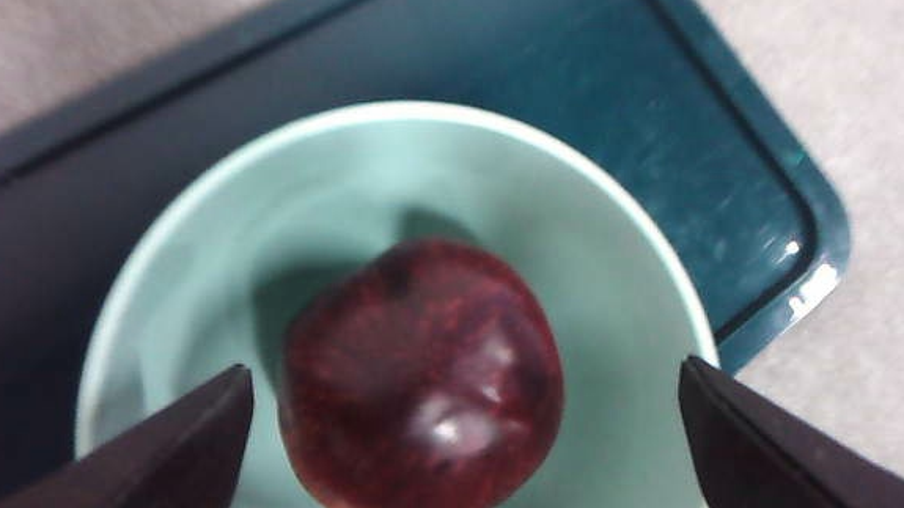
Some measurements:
Estimate the distance between the camera and the pale green bowl at pixel 615,287.
(A) 1.3 in
(B) 6.5 in
(C) 2.2 in
(D) 3.8 in
B
Can I get the width of the plum at pixel 422,387?
(A) 2.4 in
(B) 4.3 in
(C) 7.8 in
(D) 14.1 in
A
how far between the plum at pixel 422,387 and the pale green bowl at pixel 615,287
(A) 2.1 in
(B) 1.0 in
(C) 4.6 in
A
What distance is the plum at pixel 422,387 from the camera at?
(A) 3.7 in
(B) 5.4 in
B
